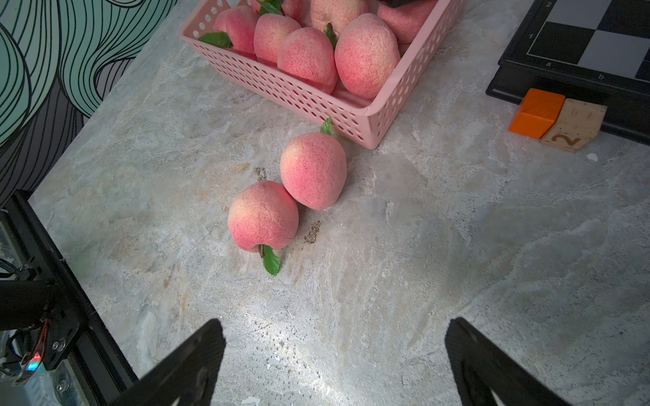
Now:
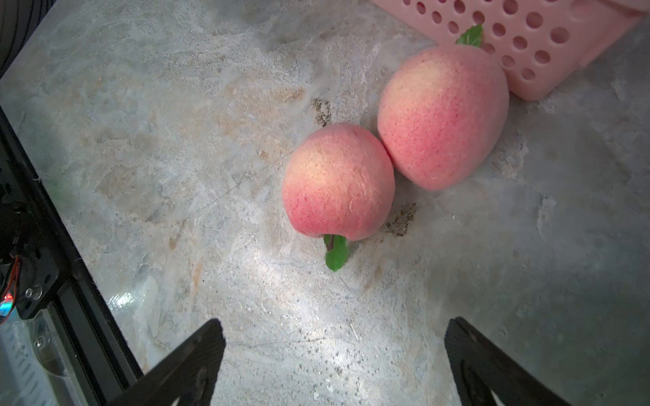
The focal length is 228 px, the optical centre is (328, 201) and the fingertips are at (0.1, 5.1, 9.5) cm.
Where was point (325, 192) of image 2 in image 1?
[246, 219]
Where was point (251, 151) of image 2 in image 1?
[217, 208]
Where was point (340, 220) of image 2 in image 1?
[257, 233]
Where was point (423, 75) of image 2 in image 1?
[290, 151]
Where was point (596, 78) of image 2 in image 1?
[404, 131]
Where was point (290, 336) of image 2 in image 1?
[249, 328]
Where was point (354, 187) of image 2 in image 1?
[261, 213]
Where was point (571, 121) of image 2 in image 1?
[396, 156]
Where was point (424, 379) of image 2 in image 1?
[334, 333]
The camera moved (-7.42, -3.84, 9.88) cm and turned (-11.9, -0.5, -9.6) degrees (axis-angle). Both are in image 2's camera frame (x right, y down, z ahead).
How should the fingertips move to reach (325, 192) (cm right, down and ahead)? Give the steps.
Same point in image 1: (246, 219)
Lens distortion: small
Corrected for the turn = (246, 219) rotated by (11.9, 0.5, 9.6) degrees = (249, 158)
Disparity in x = 249 - 325 = -76 px
Pixels from centre = 249 - 328 = -79 px
Depth = (focal length * move right - pixels from centre * move ahead) / disparity = (228 * (-7.42) - (-79) * 9.88) / (-76) = (-1691.76 - (-780.52)) / (-76) = -911.24 / (-76) = 12.0 cm
Right of the camera = (x - centre x) * depth / focal length = (325 - 328) * 12.0 / 228 = -0.2 cm
Down from the camera = (y - centre y) * depth / focal length = (192 - 201) * 12.0 / 228 = -0.5 cm
From the fingertips = (right, down, depth) - fingertips = (-0.2, -0.5, 12.0) - (0.1, 5.1, 9.5) = (-0.3, -5.6, 2.5) cm
Would the fingertips close on that exact spot? no
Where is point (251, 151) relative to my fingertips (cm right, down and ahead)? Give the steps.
Same point in image 1: (217, 208)
Lens distortion: small
Corrected for the turn = (217, 208) rotated by (11.9, 0.5, 9.6) degrees = (221, 141)
Disparity in x = 221 - 251 = -30 px
Pixels from centre = 221 - 328 = -107 px
Depth = (focal length * move right - pixels from centre * move ahead) / disparity = (228 * (-7.42) - (-107) * 9.88) / (-30) = (-1691.76 - (-1057.16)) / (-30) = -634.6 / (-30) = 21.2 cm
Right of the camera ~ -7.3 cm
Down from the camera ~ -4.3 cm
From the fingertips = (right, down, depth) - fingertips = (-7.3, -4.3, 21.2) - (0.1, 5.1, 9.5) = (-7.4, -9.4, 11.7) cm
Would the fingertips close on that exact spot? no
